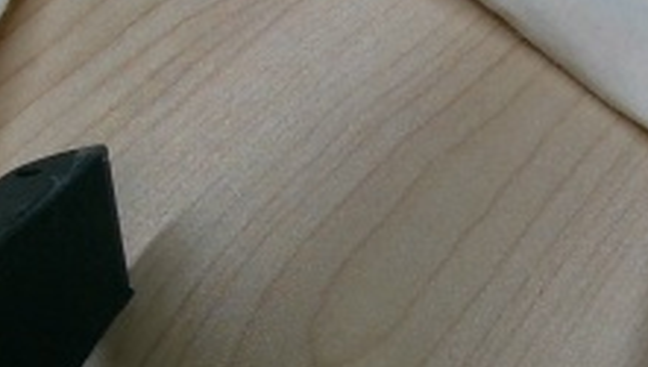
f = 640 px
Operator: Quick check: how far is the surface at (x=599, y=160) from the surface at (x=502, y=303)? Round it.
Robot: 3 cm
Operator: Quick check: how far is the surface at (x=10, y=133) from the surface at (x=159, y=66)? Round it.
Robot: 3 cm
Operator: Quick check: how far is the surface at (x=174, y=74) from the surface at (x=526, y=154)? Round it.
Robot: 6 cm
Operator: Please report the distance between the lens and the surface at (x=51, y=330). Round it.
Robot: 7 cm
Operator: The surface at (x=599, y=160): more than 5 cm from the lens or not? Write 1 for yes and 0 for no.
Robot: 1
